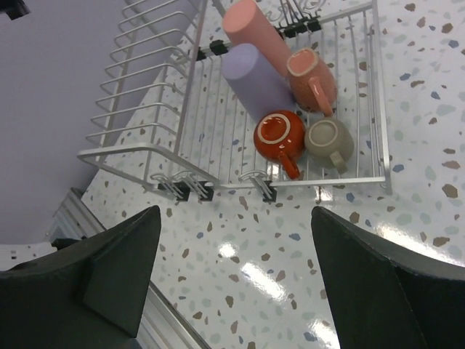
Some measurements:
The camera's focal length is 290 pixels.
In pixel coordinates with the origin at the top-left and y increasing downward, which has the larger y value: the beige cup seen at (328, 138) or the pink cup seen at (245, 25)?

the beige cup

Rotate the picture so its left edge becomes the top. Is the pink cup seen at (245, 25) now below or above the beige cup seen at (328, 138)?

above

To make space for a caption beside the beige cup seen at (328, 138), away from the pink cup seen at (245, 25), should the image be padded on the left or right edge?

right

